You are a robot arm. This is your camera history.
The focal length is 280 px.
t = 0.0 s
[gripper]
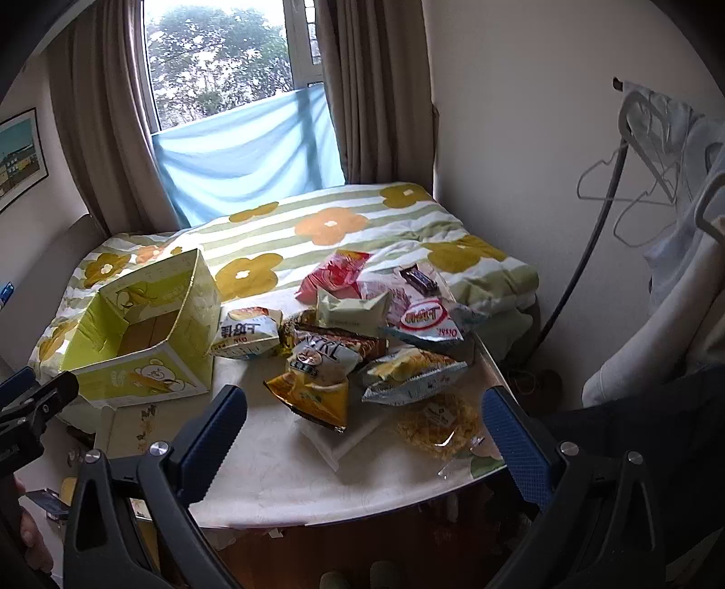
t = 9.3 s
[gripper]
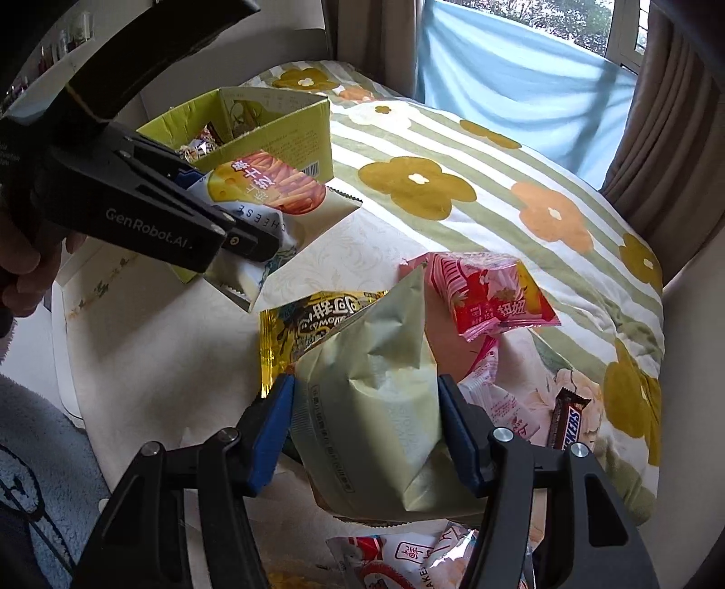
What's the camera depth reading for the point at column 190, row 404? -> 19.6 cm
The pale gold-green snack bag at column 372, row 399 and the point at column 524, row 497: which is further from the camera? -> The pale gold-green snack bag at column 372, row 399
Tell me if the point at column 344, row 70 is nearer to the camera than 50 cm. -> Nope
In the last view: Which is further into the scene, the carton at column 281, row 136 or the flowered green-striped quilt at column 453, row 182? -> The flowered green-striped quilt
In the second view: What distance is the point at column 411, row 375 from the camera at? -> 9.4 cm
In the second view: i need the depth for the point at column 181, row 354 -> 21.9 cm
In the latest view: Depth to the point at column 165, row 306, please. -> 24.5 cm
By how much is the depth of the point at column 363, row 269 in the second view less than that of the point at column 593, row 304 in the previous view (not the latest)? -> 27.2 cm
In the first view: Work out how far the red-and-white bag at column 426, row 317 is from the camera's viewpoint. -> 33.6 cm
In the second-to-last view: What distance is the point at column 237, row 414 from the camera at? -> 10.0 cm
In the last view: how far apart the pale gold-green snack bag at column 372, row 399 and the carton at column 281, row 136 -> 25.7 cm
